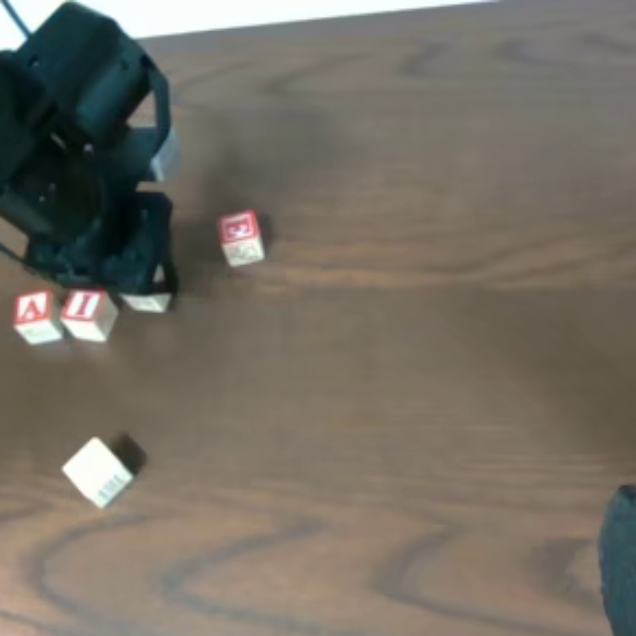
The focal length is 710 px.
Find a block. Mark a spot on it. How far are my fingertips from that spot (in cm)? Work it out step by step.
Where the fingertips would meet: at (243, 545), depth ≈ 9.5 cm
Block: at (92, 470), depth ≈ 48.1 cm
Ahead = object depth − fingertip depth = 48.1 − 9.5 = 38.6 cm
Right of the fingertips ≈ -10.3 cm
Down from the fingertips ≈ 9.2 cm
Distance = √(ahead² + right² + down²) = √(38.6² + (-10.3)² + 9.2²) = 41.0 cm
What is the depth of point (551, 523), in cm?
42.5
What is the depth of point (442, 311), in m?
0.523
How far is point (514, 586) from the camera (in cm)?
41.1
